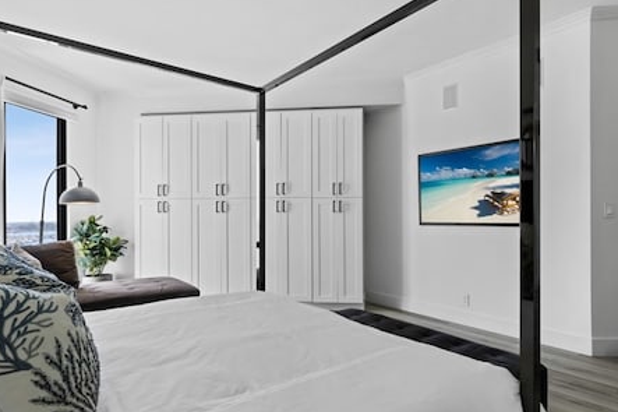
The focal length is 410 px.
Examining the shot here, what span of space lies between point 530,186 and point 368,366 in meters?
0.71

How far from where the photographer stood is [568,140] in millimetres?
3383

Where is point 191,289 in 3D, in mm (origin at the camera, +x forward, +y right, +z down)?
(3647, -1000, 728)

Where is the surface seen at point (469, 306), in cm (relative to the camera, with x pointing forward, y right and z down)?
(407, 164, 102)

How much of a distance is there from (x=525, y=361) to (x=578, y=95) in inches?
119

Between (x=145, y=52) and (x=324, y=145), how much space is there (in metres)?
2.05

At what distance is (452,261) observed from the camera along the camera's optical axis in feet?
14.0

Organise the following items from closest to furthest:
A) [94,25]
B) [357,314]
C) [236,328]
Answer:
[236,328] < [357,314] < [94,25]

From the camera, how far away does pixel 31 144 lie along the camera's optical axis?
15.4 ft

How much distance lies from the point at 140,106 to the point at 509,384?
5358mm

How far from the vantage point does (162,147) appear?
5.19 metres

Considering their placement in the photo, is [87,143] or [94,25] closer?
[94,25]

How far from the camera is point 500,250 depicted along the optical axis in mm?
3831

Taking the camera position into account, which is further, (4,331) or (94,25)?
(94,25)

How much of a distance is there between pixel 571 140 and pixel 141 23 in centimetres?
368

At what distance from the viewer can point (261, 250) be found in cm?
272

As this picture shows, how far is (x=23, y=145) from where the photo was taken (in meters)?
4.57

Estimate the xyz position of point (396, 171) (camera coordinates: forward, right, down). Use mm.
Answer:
(5043, 1091, -424)

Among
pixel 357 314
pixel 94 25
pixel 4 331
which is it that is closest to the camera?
pixel 4 331

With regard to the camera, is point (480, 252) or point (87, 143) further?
point (87, 143)

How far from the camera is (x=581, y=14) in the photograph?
3251 mm

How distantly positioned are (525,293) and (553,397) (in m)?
1.81

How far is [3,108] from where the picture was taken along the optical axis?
4009 mm
